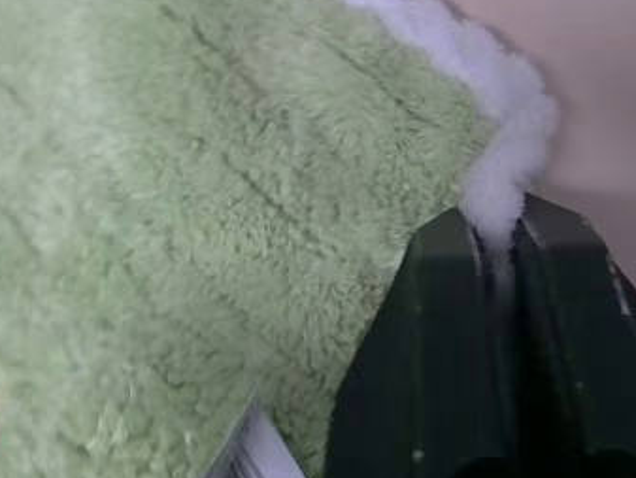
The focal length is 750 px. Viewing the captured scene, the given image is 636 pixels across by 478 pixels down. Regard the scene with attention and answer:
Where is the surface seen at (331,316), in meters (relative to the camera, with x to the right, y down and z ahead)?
(0.002, 0.010, 0.099)

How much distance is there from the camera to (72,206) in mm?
114

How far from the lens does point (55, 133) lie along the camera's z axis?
11.8 centimetres

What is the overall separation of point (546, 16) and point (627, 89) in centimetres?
1.6

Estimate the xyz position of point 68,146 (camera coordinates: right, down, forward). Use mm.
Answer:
(-37, -14, 117)

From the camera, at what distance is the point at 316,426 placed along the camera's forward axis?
3.74 inches

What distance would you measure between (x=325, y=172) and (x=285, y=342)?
0.93 inches

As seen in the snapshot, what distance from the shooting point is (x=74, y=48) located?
121 millimetres

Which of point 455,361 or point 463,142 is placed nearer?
point 455,361

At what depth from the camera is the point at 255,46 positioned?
112 millimetres

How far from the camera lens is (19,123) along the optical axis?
0.397 ft

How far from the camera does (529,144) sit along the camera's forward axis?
0.095 m

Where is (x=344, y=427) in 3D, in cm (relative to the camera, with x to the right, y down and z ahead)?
(0.2, 1.6, 6.4)

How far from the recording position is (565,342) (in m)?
0.064

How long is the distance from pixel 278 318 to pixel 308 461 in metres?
0.019

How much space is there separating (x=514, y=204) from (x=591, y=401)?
36mm

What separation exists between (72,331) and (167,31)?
4.7 cm

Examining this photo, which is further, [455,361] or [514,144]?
[514,144]

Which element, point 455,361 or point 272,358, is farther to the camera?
point 272,358

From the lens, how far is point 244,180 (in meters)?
0.107
